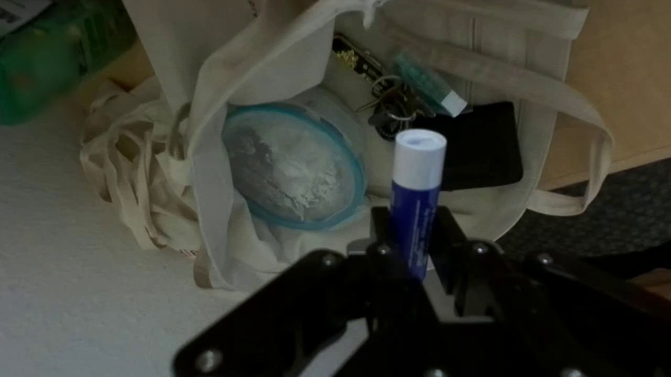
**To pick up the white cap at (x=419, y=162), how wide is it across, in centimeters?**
1.8 centimeters

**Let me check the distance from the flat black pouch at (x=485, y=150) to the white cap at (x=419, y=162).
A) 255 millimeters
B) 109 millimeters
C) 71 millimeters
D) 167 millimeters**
A

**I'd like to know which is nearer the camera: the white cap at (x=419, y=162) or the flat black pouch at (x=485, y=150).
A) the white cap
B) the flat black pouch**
A

